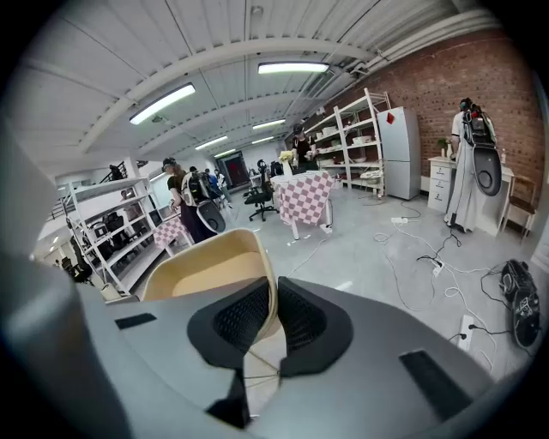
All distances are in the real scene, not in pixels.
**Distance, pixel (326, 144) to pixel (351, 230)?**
318.7 centimetres

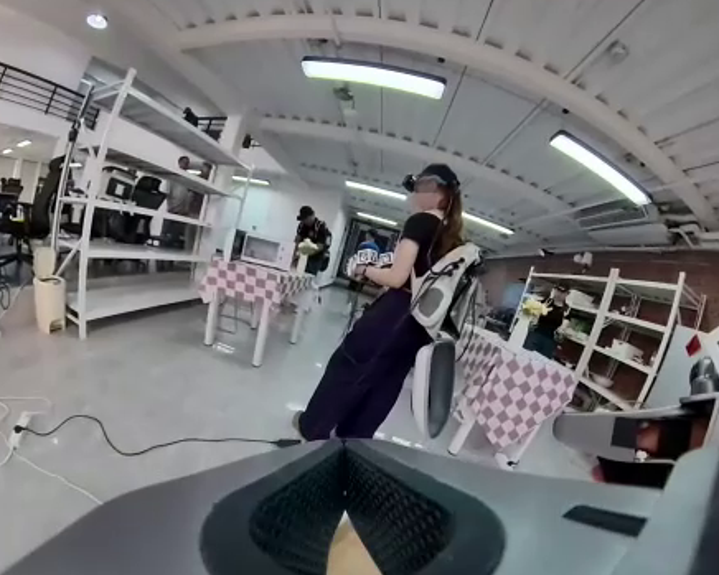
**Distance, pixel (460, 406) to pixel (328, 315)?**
296.6 centimetres

